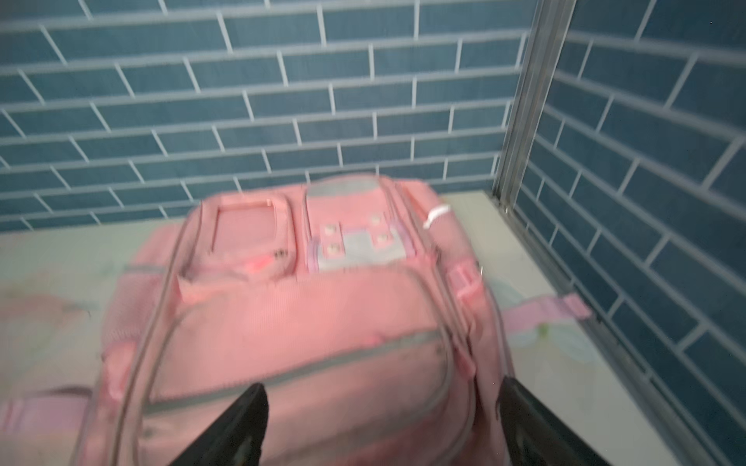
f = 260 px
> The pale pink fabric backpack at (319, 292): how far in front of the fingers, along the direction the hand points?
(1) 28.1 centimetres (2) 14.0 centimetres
2
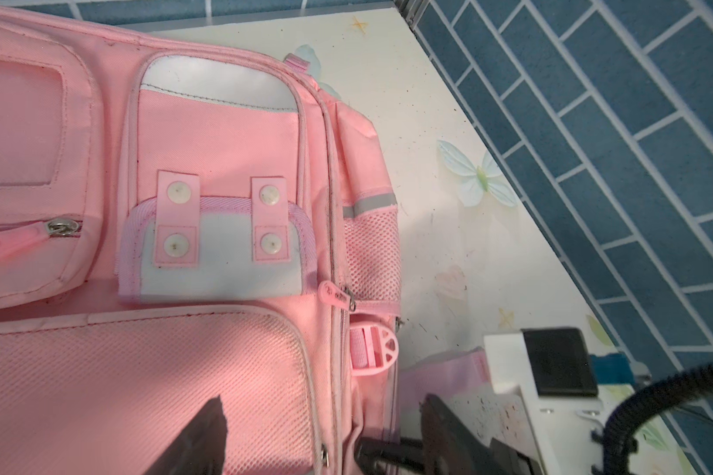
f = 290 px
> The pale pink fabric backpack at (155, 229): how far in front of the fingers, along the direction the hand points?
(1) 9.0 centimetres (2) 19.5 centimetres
1
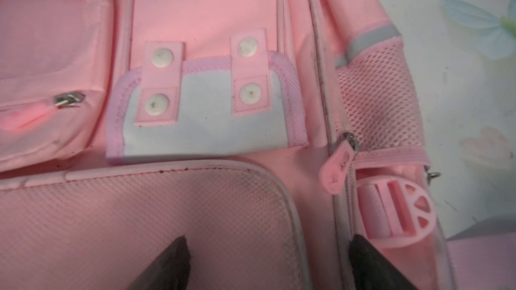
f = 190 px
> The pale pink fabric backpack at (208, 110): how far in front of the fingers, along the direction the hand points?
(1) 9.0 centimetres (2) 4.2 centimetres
2
